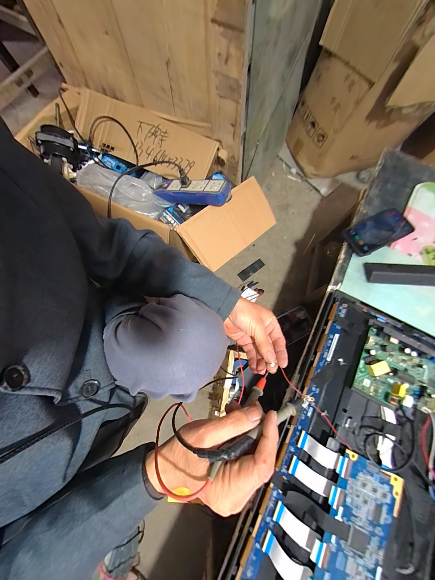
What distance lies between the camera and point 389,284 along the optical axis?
425 mm

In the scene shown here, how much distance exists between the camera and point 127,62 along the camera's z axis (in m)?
0.407

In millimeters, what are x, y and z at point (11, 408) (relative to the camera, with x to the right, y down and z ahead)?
(-168, 97, 156)

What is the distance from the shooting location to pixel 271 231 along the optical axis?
789mm

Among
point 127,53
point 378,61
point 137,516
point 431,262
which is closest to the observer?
point 137,516

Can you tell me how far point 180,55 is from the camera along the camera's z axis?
367 millimetres

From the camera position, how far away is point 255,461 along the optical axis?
0.179 meters

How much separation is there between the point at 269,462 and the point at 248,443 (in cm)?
2.5

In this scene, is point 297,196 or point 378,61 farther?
point 297,196

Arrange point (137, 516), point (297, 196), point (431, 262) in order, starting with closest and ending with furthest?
point (137, 516) < point (431, 262) < point (297, 196)

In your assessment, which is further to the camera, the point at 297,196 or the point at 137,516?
the point at 297,196

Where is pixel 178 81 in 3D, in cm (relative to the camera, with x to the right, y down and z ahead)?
(-8.2, -44.0, 40.3)

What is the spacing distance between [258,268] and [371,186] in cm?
39.0

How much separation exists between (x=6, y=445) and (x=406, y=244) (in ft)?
2.377

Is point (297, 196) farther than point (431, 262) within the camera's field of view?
Yes

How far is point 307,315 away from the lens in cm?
66.5

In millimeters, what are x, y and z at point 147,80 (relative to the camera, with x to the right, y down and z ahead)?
(-153, -462, 422)

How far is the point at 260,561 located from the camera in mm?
286

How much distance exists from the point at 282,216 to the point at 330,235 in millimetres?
230

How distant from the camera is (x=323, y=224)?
79.3cm

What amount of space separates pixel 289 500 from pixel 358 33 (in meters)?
1.095

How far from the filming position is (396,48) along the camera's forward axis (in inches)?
18.83

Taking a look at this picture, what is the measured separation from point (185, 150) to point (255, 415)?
584 millimetres
